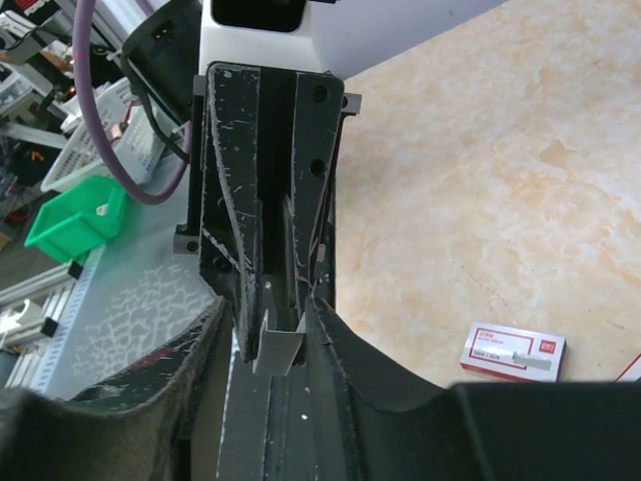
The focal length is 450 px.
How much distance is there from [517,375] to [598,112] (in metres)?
0.292

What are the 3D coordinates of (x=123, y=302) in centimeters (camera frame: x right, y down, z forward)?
(-30.7, 9.5, 67.4)

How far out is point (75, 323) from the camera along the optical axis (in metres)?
0.703

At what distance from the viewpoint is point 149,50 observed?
25.6cm

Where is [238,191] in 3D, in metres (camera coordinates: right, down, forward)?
(-0.033, -0.019, 0.178)

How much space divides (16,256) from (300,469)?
3.686 metres

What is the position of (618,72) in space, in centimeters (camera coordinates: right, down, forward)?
(30.7, -17.4, 49.2)

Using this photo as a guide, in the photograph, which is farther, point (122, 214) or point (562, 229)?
point (122, 214)

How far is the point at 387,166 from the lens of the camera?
0.578 meters

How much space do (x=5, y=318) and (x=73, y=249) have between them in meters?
0.198

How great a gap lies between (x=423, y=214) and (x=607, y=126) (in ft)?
0.621

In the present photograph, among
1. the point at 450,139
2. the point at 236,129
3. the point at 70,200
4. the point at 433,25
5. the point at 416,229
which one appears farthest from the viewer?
the point at 70,200

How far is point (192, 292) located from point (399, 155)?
328 mm

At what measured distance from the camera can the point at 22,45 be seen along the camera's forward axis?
76.9 centimetres

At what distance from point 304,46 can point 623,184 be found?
34.4 centimetres

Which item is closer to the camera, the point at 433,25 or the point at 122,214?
the point at 433,25

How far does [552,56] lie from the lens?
55.4cm

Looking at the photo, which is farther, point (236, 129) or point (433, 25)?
point (433, 25)

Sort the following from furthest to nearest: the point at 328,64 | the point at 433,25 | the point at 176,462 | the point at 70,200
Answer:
the point at 70,200, the point at 328,64, the point at 433,25, the point at 176,462

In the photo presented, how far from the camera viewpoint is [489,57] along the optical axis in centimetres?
61.0

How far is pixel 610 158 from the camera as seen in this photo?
1.428ft

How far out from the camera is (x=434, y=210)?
49.9cm

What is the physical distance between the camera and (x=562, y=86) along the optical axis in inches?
20.39
